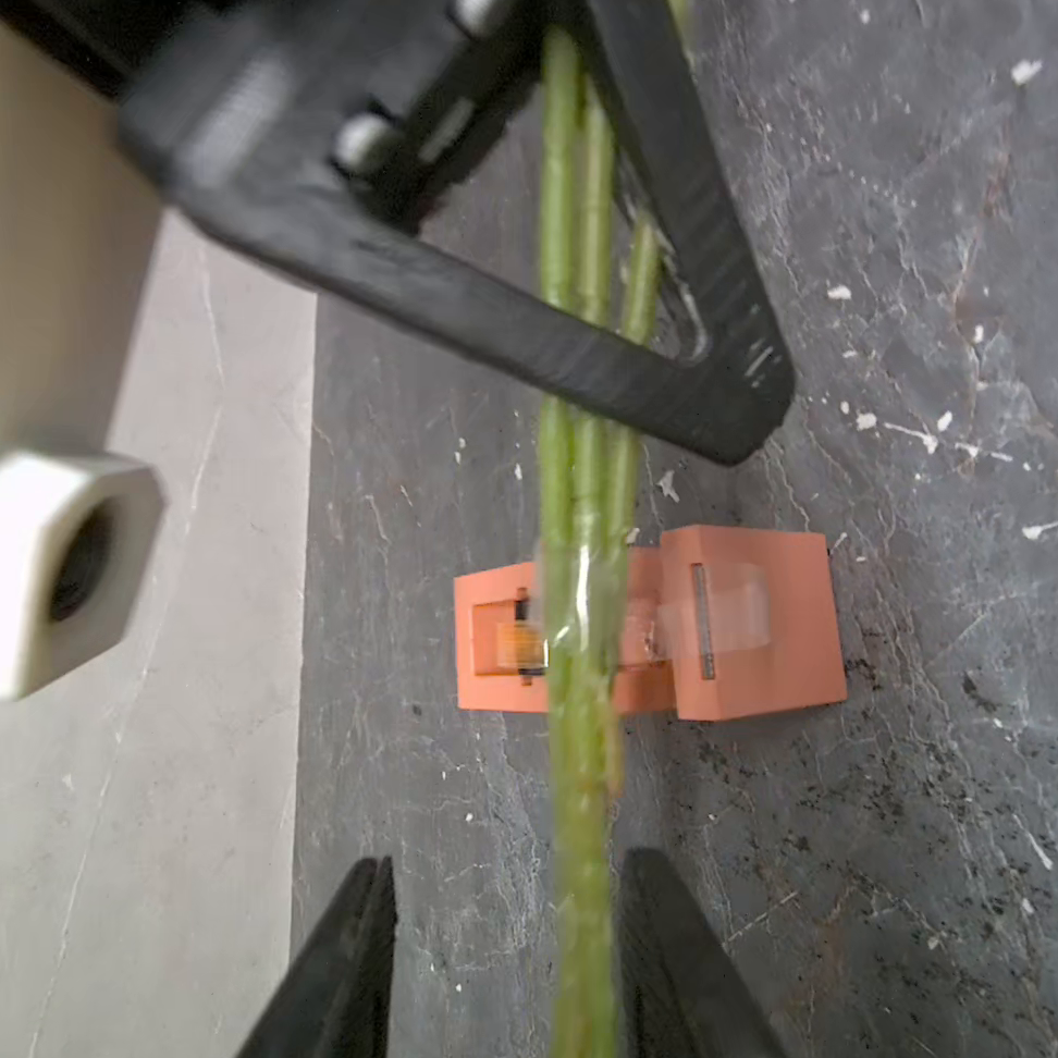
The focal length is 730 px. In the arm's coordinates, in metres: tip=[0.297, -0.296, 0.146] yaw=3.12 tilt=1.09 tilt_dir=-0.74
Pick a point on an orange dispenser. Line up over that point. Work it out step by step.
Orange dispenser: pixel (726, 620)
Going straight down, the gripper lands at: (605, 877)
Offset right in the image ≈ -0.034 m (measured parallel to the ground, though from here the point appears right of the landing spot)
Offset up in the image ≈ 0.033 m
Image right, in the arm's axes = (cos(yaw), sin(yaw)) = (cos(3.12), sin(3.12)) = (-1.000, 0.022)
Image up, in the arm's axes = (-sin(yaw), cos(yaw)) = (-0.022, -1.000)
Move = offset right * image right + offset up * image up = -0.034 * (-1.000, 0.022) + 0.033 * (-0.022, -1.000) = (0.033, -0.034) m
Goal = tip + move = (0.297, -0.296) + (0.033, -0.034) = (0.330, -0.330) m
Distance to move = sqrt(0.033^2 + (-0.034)^2) = 0.047 m
Already lined up (within 0.02 m)? 0.047 >= 0.02, so no
